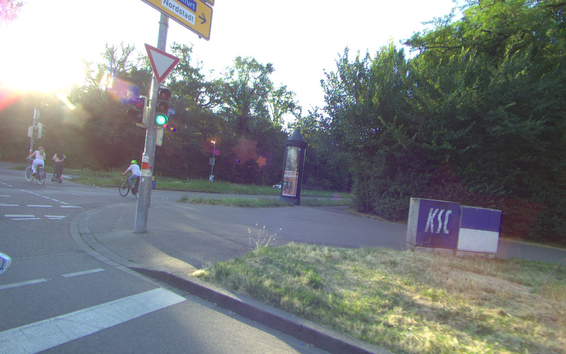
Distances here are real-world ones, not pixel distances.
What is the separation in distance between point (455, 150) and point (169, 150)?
33.6 metres

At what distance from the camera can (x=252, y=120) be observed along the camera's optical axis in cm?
4870

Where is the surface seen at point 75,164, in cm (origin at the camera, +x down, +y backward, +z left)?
(-216, -3220, 2316)

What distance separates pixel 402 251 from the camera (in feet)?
25.1

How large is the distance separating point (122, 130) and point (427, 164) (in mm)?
32398

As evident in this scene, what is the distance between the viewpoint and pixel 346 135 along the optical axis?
59.9 feet

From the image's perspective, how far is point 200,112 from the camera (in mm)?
44981

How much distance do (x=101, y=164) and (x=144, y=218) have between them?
3503cm

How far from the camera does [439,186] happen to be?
1390 centimetres

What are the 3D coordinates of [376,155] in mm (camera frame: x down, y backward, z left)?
(-1646, -16928, -5358)

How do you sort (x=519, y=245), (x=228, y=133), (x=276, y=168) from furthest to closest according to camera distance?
(x=276, y=168) → (x=228, y=133) → (x=519, y=245)

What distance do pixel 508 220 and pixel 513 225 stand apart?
31 cm

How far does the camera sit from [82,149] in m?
33.0

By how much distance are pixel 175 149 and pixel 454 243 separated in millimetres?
36369

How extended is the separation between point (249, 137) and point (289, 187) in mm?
38217

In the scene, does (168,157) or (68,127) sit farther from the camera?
(168,157)

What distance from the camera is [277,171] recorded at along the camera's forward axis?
205 ft

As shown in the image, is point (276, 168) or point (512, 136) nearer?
point (512, 136)

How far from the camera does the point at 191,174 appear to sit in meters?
42.9

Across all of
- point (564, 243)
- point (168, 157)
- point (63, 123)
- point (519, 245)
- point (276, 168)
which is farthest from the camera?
point (276, 168)

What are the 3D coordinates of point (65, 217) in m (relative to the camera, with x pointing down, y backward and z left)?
(0.81, -7.43, 5.58)

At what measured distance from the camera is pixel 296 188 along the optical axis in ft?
67.6

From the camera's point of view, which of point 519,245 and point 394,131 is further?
point 394,131
